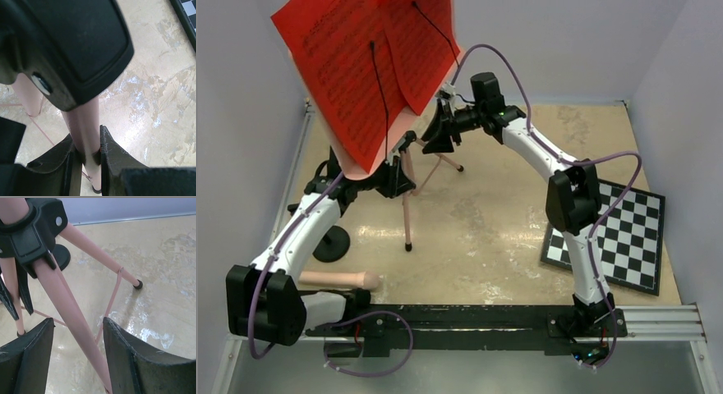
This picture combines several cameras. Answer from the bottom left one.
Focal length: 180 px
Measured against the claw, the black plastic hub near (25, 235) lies left.
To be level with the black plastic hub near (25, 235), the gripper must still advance 23 mm.
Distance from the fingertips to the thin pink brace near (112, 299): 262 mm.
